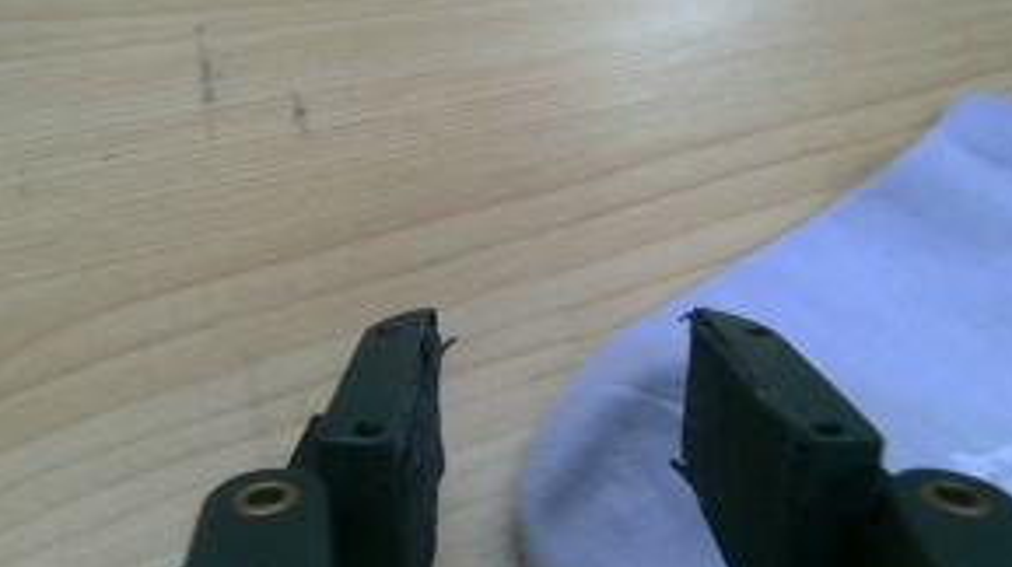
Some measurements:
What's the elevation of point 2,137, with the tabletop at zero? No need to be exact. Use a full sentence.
Measured up from the tabletop, point 2,137 is at 0 cm.

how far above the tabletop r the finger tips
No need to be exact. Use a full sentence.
The tool tip's height over the tabletop is 3 cm.

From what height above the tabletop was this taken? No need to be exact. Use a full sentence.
The lens's height over the tabletop is 13 cm.

